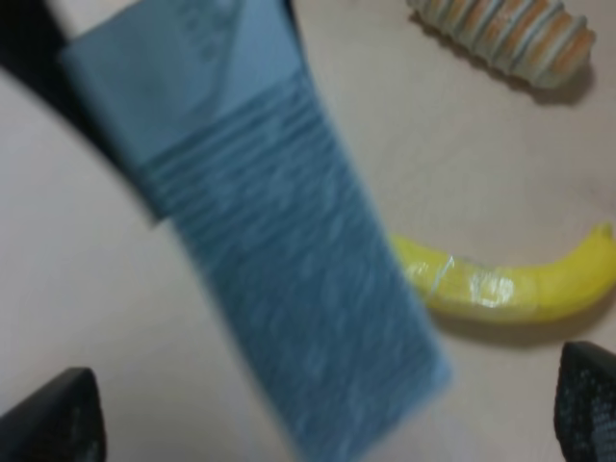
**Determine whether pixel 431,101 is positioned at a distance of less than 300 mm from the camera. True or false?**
false

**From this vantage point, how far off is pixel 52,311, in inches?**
14.8 in

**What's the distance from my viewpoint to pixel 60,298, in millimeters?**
378 mm

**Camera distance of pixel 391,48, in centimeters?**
46.4 cm

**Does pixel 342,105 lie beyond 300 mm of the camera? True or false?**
true

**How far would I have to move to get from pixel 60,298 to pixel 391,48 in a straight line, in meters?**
0.304 m

